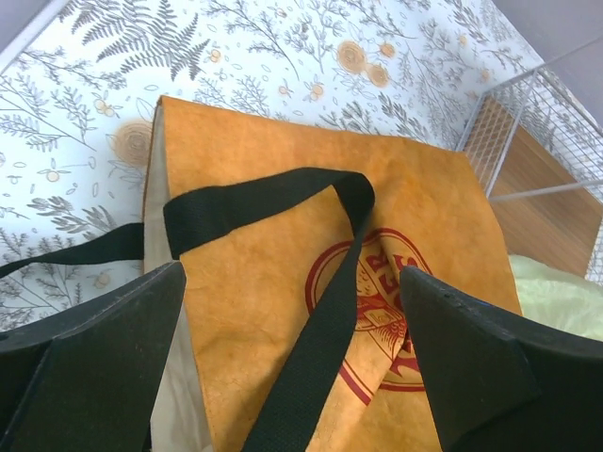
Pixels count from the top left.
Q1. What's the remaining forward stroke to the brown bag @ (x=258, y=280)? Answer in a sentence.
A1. Only counting the approach direction, the brown bag is forward of the fingertip plane by 2.3 inches.

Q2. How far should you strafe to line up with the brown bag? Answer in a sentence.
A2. For the fingers to line up with the brown bag, the hand should shift 0.9 inches left.

